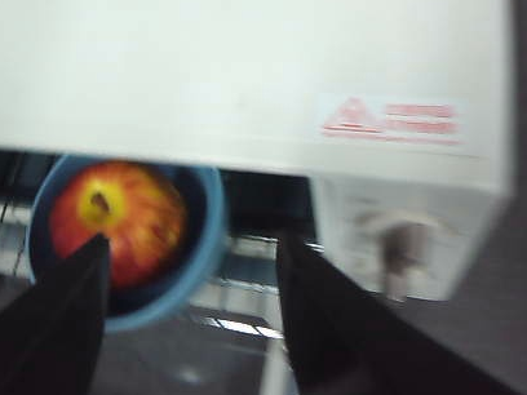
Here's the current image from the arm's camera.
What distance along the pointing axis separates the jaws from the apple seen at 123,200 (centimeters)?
roughly 12.4 cm
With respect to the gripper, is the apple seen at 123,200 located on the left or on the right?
left
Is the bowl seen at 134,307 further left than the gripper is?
yep
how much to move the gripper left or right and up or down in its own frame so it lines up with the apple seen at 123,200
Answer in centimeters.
3.0 cm left, then 5.9 cm down
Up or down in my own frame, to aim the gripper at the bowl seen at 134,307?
down
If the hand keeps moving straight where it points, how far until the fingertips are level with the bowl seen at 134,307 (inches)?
roughly 4.4 in
